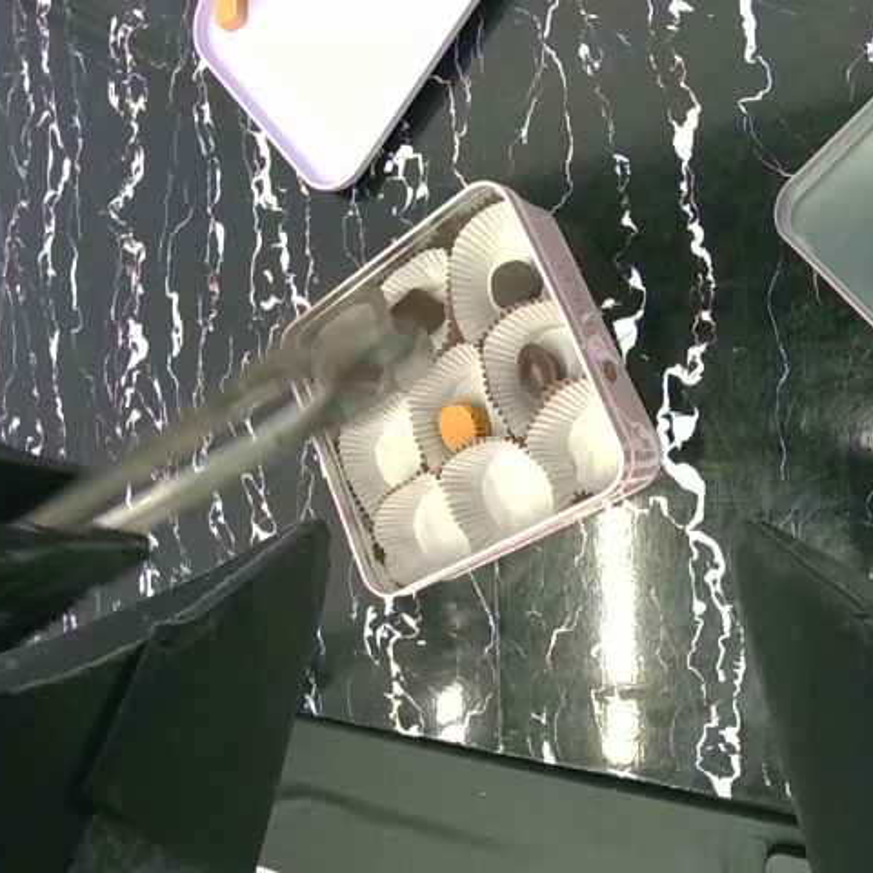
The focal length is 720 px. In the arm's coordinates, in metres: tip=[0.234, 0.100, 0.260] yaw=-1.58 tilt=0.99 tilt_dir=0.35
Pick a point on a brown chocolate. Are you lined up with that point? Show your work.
Brown chocolate: at (539, 368)
Going straight down, the gripper lands at: (762, 490)
Error right in the picture ≈ -0.118 m
Error up in the picture ≈ 0.069 m
Picture right, in the arm's axes = (cos(yaw), sin(yaw)) = (cos(-1.58), sin(-1.58)) = (-0.009, -1.000)
Picture up, in the arm's axes = (-sin(yaw), cos(yaw)) = (1.000, -0.009)
Move = error right · picture right + error up · picture up = -0.118 · (-0.009, -1.000) + 0.069 · (1.000, -0.009) = (0.070, 0.117) m
Target = tip + move = (0.234, 0.100) + (0.070, 0.117) = (0.304, 0.217) m
Length of the move = √(0.070² + 0.117²) = 0.136 m
Lined up (within 0.02 m)? 0.136 ≥ 0.02, so no
